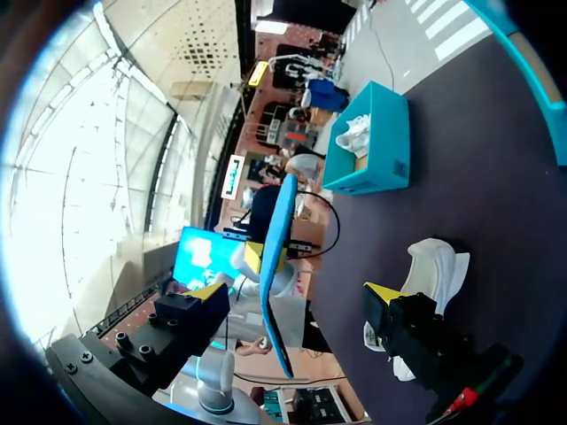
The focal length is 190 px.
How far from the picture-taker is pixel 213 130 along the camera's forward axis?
18.138ft

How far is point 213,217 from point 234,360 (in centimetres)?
668.5

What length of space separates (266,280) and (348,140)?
634 mm

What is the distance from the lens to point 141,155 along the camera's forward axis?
12.318 feet

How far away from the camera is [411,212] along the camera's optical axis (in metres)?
0.404

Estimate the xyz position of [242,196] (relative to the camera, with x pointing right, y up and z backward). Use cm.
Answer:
(-198.5, 81.0, -669.2)

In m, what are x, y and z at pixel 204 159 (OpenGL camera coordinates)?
(-3.192, 2.026, -5.725)

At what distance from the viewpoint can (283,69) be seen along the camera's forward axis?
422.4cm

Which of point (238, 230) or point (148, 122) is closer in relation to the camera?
point (238, 230)

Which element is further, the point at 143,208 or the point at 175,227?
the point at 175,227

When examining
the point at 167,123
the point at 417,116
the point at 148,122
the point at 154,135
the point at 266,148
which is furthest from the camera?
the point at 266,148

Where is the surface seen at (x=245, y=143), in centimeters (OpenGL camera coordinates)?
(-187.9, 278.2, -644.9)

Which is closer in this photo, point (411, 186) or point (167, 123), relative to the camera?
point (411, 186)

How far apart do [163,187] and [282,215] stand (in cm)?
636.3

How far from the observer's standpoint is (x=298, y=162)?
1.876 meters

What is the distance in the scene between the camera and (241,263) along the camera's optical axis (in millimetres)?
423

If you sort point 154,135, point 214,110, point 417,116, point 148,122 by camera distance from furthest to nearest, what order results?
point 214,110, point 154,135, point 148,122, point 417,116

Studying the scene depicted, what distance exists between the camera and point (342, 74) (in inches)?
140.65

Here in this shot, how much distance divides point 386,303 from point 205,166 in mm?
6854

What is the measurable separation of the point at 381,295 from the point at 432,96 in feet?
1.753

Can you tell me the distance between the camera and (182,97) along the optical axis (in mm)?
4377

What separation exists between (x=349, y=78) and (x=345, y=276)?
4.118 metres

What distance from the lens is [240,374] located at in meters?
2.167
